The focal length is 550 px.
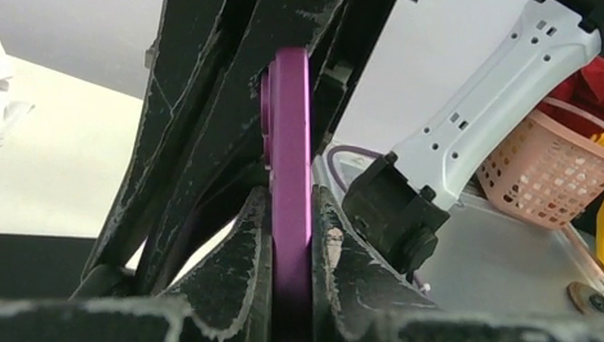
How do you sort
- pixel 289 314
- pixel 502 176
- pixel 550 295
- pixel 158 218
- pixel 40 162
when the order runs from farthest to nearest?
pixel 502 176 → pixel 550 295 → pixel 40 162 → pixel 158 218 → pixel 289 314

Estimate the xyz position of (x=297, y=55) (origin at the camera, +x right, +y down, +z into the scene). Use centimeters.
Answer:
(-0.1, -2.7, 12.7)

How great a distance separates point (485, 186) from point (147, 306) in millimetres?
944

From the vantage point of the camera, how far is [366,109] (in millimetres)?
811

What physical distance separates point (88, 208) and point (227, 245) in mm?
437

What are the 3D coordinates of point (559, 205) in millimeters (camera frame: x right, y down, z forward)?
(412, 54, 888)

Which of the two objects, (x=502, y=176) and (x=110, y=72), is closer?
(x=110, y=72)

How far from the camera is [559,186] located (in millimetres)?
864

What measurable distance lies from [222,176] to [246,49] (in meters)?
0.040

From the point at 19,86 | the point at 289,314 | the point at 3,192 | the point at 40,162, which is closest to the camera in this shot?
the point at 289,314

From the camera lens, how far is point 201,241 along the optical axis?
0.602 ft

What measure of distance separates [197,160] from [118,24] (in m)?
0.598

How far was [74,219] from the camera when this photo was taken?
48.2cm

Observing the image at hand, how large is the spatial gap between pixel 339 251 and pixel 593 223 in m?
1.061

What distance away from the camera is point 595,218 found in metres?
1.017

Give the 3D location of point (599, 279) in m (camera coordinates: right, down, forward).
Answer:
(0.462, 0.168, 0.869)

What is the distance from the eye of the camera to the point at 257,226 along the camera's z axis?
0.361ft

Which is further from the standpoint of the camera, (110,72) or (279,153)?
(110,72)

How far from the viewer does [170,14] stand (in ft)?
0.500

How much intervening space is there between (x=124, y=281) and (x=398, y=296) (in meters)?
0.107

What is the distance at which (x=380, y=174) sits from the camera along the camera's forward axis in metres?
0.493

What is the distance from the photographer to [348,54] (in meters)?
0.183
